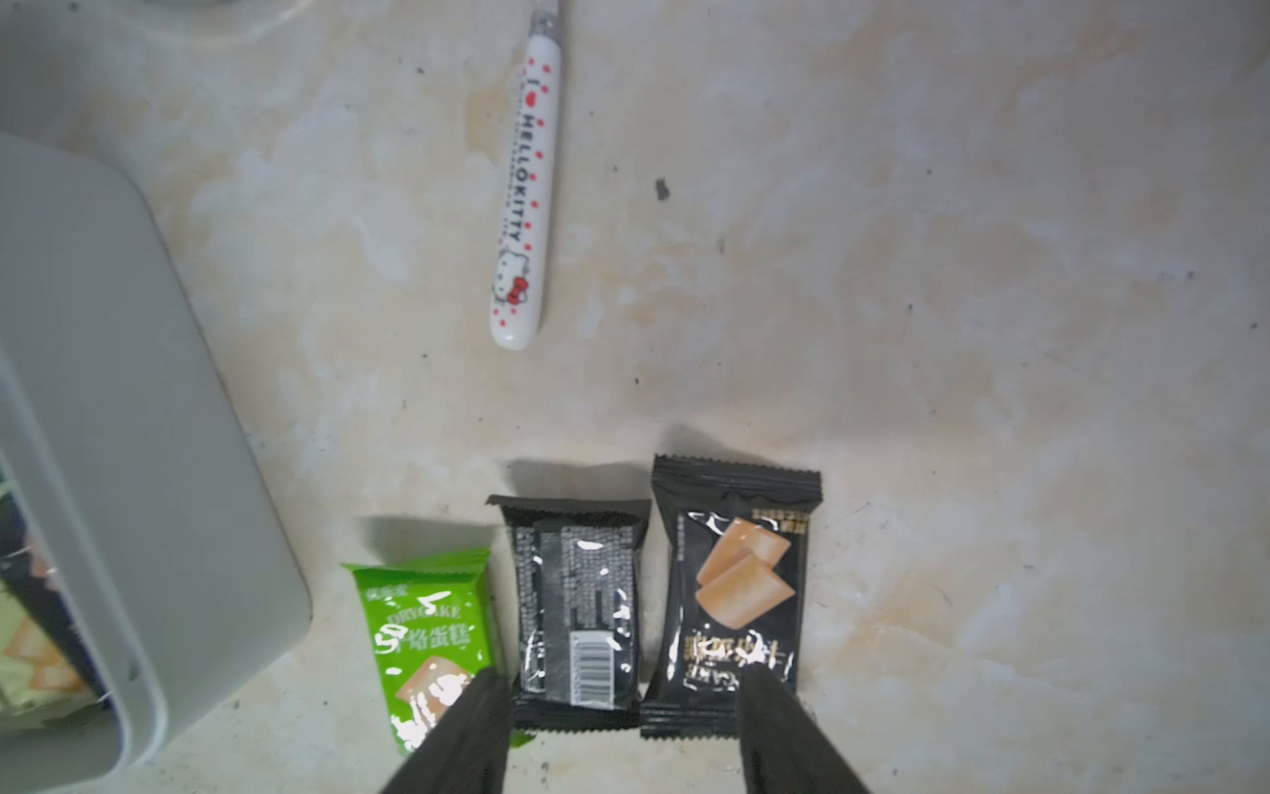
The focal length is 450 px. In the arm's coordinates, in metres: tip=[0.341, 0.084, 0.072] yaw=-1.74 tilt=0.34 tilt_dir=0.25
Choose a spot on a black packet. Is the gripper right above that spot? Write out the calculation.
Black packet: pixel (738, 580)
Spot straight below the gripper: (654, 540)
Error right in the image ≈ 0.028 m
Error up in the image ≈ -0.003 m
Image right, in the arm's axes = (cos(yaw), sin(yaw)) = (cos(-1.74), sin(-1.74)) = (-0.168, -0.986)
Image up, in the arm's axes = (-sin(yaw), cos(yaw)) = (0.986, -0.168)
Move = error right × image right + error up × image up = 0.028 × (-0.168, -0.986) + (-0.003) × (0.986, -0.168) = (-0.008, -0.027) m
Goal = tip + move = (0.341, 0.084) + (-0.008, -0.027) = (0.333, 0.057) m
Distance to move = √((-0.008)² + (-0.027)²) = 0.028 m
Lined up (within 0.02 m)? 0.028 ≥ 0.02, so no
